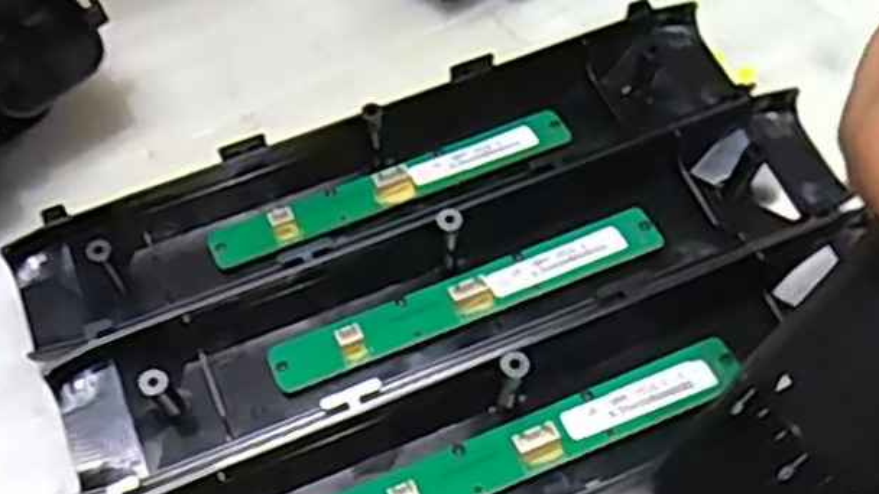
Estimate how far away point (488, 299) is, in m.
0.319
